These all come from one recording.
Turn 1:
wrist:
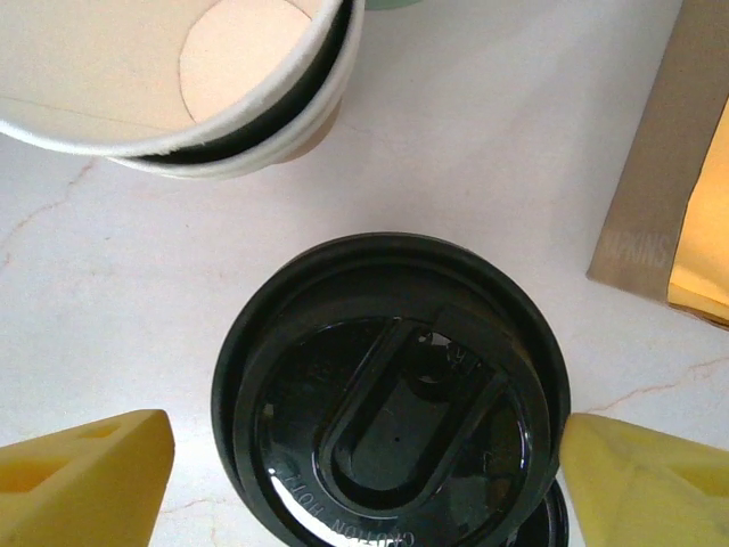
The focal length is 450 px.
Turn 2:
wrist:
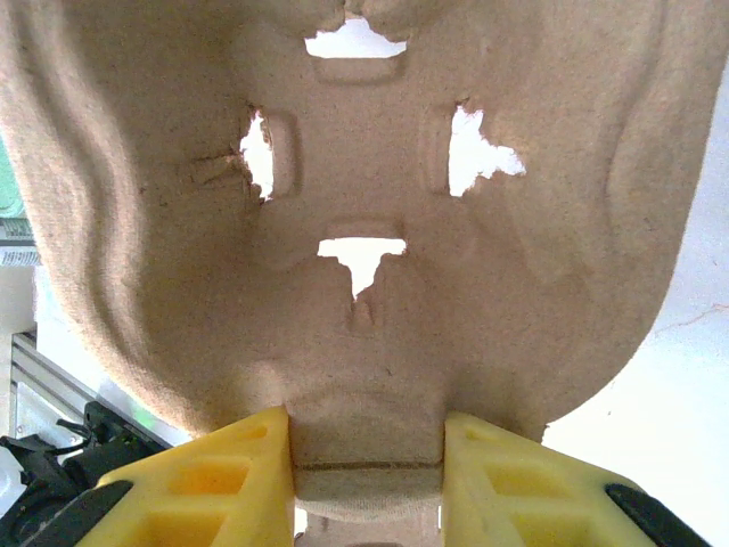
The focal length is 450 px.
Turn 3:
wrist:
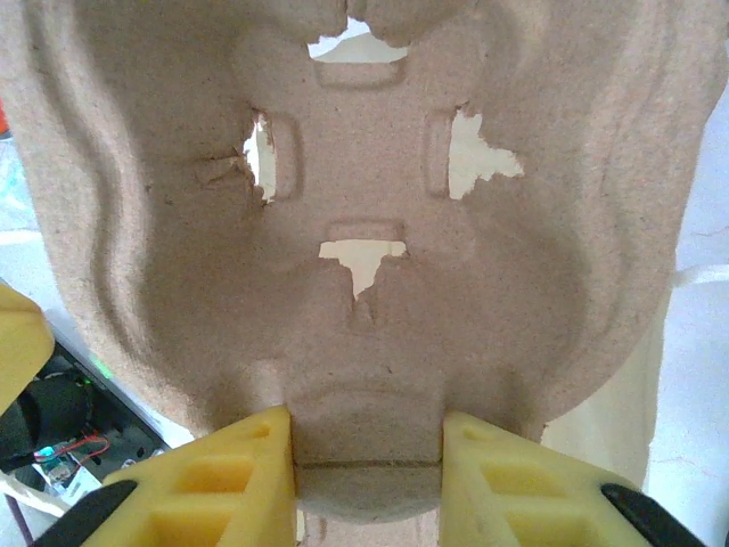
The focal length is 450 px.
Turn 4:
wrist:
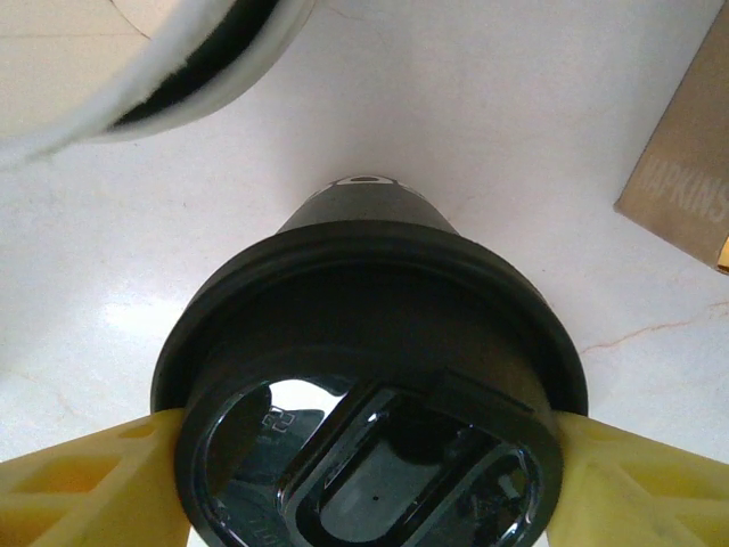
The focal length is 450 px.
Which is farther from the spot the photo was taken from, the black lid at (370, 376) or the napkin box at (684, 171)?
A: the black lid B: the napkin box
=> B
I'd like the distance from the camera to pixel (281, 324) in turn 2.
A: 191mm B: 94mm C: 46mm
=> B
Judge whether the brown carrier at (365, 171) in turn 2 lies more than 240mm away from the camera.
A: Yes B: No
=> B
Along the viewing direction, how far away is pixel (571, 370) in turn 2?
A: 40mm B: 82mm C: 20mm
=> B
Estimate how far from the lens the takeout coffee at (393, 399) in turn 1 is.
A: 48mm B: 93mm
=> B
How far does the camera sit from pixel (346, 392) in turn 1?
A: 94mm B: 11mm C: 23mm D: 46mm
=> A
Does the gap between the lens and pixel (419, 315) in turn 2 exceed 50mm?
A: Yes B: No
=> A
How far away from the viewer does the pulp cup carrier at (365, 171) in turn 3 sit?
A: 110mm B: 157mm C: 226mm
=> A
